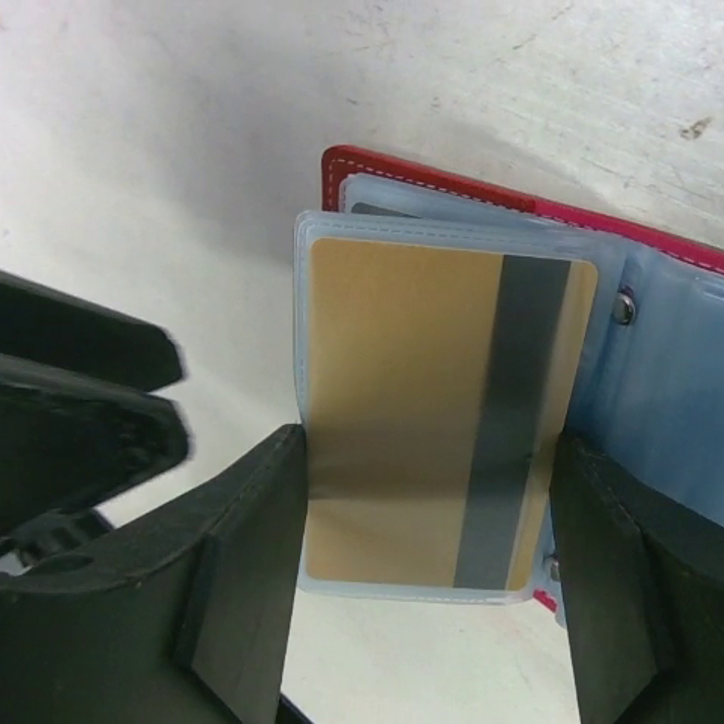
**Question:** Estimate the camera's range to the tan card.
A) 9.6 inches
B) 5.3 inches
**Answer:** B)

